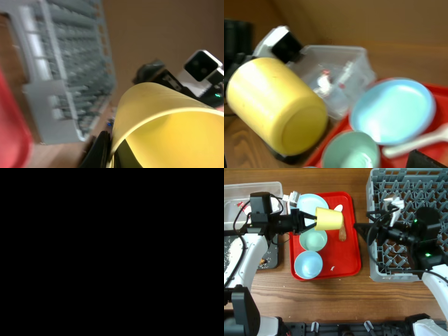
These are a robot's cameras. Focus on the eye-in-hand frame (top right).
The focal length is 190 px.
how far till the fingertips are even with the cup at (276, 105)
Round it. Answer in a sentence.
The approach-axis offset between the TCP and the cup at (276, 105) is 6 centimeters.
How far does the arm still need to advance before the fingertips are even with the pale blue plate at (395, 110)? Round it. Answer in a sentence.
Projected onto the approach axis, the distance from the fingertips to the pale blue plate at (395, 110) comes to 31 centimeters.
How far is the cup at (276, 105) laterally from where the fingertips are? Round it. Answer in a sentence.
Laterally, the cup at (276, 105) lies away from the gripper tips by 3 centimeters left.
